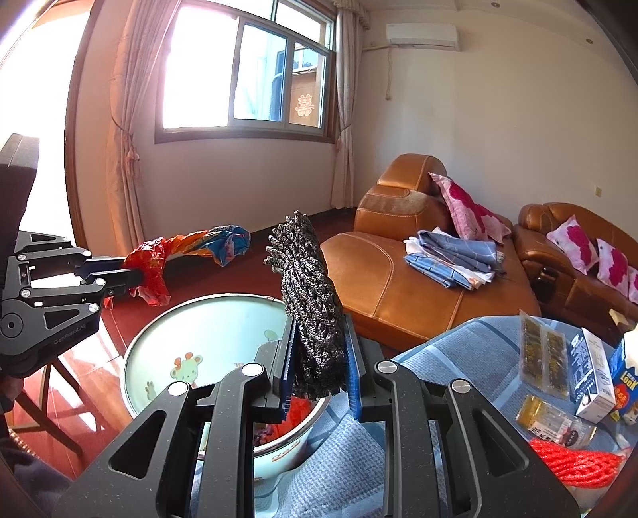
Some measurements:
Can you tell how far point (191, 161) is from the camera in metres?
Roughly 1.3 metres.

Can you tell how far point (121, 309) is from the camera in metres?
Roughly 1.0 metres.

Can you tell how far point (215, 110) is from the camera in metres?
Roughly 1.3 metres.

